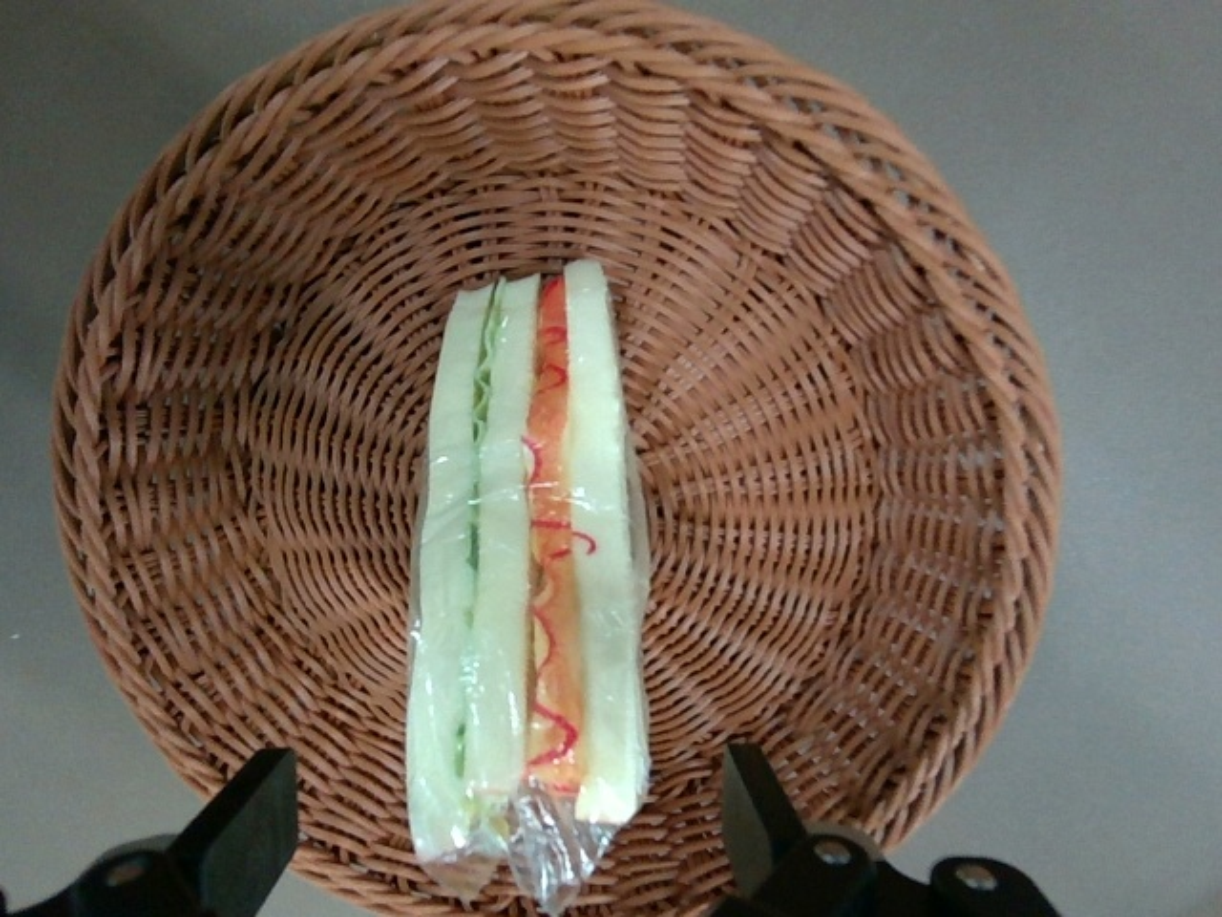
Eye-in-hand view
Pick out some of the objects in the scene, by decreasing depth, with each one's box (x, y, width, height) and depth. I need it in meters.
1. brown wicker basket: [53, 0, 1007, 915], 0.237 m
2. wrapped sandwich: [407, 262, 240, 649], 0.152 m

